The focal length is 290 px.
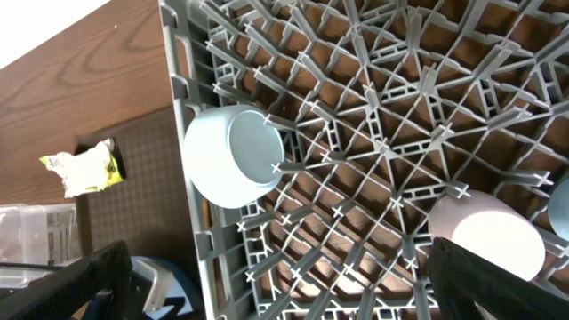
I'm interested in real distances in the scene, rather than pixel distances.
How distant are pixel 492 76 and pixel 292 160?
0.780 feet

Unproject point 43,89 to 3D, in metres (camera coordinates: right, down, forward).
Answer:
(-0.505, -0.147, 0.604)

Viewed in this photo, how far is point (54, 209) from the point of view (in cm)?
49.4

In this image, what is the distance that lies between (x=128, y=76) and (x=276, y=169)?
375 millimetres

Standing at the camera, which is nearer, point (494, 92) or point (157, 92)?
point (494, 92)

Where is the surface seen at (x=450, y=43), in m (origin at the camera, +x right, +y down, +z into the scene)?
(0.186, -0.127, 0.315)

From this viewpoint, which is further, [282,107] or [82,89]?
[82,89]

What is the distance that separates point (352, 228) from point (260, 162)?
14.6 cm

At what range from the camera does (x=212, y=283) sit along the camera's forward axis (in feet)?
1.056

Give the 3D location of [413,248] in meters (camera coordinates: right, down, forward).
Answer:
(0.139, 0.095, 0.303)

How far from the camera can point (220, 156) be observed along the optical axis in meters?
0.271

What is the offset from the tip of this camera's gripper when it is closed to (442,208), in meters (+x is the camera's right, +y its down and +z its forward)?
(0.155, 0.013, 0.182)

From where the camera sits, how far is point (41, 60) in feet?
1.997

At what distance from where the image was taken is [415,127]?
1.044 ft

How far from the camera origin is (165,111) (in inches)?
18.51

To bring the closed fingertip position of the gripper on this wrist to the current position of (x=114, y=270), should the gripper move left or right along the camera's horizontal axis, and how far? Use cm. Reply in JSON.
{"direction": "left", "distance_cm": 4.8}

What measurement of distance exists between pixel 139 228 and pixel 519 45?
1.848 feet

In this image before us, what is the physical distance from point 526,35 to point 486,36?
1.44 inches

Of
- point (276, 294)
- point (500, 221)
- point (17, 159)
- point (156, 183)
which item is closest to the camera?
point (500, 221)

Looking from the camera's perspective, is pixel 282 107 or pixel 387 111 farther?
pixel 282 107

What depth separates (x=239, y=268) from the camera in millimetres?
383

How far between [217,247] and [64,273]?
28.8 centimetres

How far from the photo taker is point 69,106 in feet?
1.866

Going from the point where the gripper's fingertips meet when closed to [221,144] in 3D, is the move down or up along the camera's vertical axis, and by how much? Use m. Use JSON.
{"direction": "up", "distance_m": 0.048}

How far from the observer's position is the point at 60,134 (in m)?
0.576

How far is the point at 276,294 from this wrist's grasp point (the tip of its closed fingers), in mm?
318

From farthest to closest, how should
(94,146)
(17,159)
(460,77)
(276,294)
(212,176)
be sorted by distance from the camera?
(17,159)
(94,146)
(276,294)
(460,77)
(212,176)
